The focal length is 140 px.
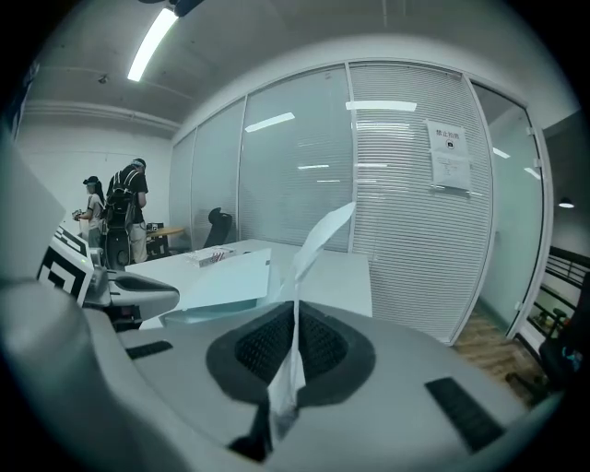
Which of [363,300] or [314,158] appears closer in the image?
[363,300]

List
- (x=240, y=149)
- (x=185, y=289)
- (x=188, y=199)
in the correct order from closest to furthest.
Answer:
(x=185, y=289), (x=240, y=149), (x=188, y=199)

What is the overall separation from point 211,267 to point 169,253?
5.791 feet

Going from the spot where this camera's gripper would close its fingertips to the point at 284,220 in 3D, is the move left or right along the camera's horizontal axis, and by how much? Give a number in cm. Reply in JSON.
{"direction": "left", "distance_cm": 7.3}

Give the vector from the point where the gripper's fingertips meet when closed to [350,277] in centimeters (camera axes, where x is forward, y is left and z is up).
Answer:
(45.5, -25.0, -13.3)

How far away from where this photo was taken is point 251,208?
49.91 inches

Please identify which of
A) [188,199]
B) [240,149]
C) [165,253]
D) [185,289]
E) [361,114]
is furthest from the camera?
[188,199]

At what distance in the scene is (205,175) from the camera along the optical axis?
5.085 ft

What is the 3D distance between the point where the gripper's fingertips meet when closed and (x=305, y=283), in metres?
0.428

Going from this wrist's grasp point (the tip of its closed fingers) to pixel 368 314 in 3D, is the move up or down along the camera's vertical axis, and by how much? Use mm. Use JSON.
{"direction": "down", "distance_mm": 170}

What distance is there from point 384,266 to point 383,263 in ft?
0.099

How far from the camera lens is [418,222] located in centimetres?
72.1

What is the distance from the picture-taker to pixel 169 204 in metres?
2.194

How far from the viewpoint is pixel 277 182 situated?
1120mm

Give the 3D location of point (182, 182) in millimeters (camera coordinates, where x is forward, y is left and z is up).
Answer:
(1851, 1818, 833)

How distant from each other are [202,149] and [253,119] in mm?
955

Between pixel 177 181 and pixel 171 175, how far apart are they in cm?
37.6

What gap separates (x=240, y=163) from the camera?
127.2 cm

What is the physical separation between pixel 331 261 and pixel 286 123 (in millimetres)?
1171

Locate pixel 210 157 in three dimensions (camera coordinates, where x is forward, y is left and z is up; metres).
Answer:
(1.476, 1.054, 0.969)

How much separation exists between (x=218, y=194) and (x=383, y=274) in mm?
1763

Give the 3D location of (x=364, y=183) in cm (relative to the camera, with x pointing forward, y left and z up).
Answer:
(84.3, -46.9, 33.4)

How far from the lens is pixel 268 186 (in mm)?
1158

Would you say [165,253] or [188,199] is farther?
[188,199]

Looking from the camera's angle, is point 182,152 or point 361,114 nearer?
point 361,114

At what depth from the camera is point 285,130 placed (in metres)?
1.029

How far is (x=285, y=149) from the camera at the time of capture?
1051 mm
